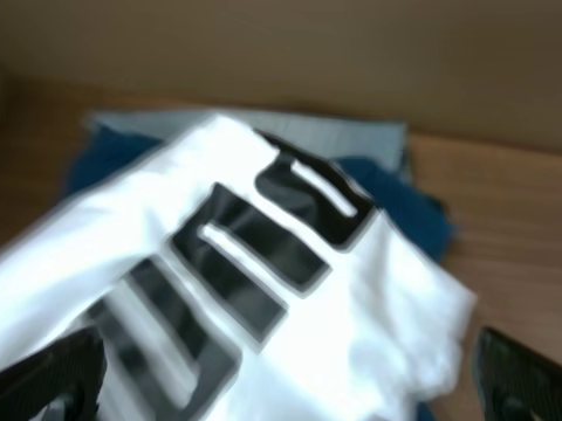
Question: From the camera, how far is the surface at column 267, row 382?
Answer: 171 millimetres

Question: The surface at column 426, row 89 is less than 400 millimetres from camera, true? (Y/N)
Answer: Y

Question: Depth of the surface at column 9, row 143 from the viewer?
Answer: 387 millimetres

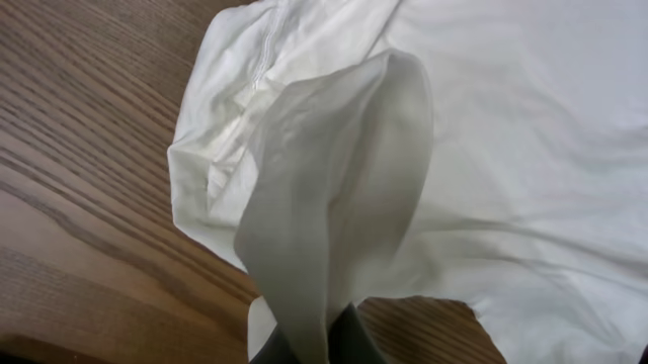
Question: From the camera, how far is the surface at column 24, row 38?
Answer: 193 millimetres

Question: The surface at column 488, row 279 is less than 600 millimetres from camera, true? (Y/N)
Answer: Y

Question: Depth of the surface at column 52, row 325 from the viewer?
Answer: 247 millimetres

